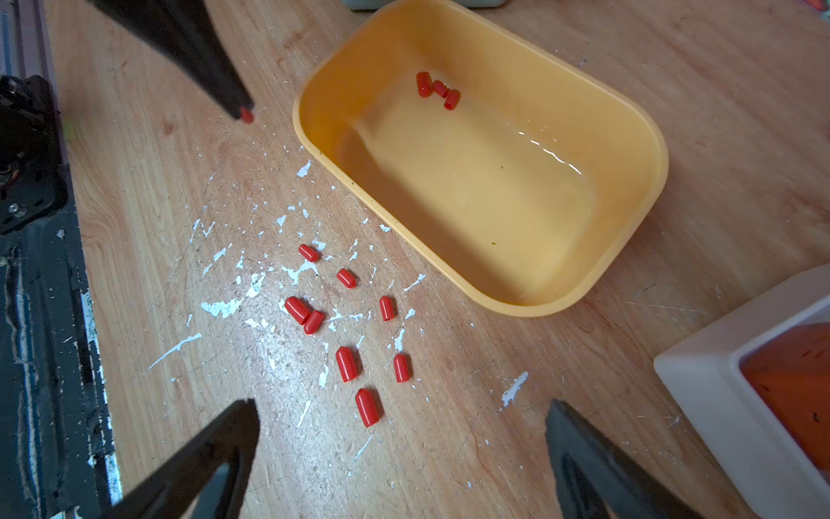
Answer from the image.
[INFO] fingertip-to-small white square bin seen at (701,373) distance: 7 inches
